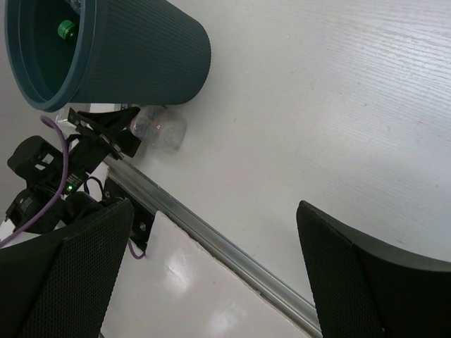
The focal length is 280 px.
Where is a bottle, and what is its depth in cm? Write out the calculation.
Pixel: (158, 126)
Opposite edges: (138, 113), (182, 140)
Span in the image = √((182 − 138)² + (140 − 113)²) = 52 px
Actual span ≈ 9.7 cm
Distance from the camera = focal length × actual span / span in the image = 280 × 9.7 / 52 = 52.2 cm
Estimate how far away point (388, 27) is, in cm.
33.5
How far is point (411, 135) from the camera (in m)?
0.331
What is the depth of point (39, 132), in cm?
75.8
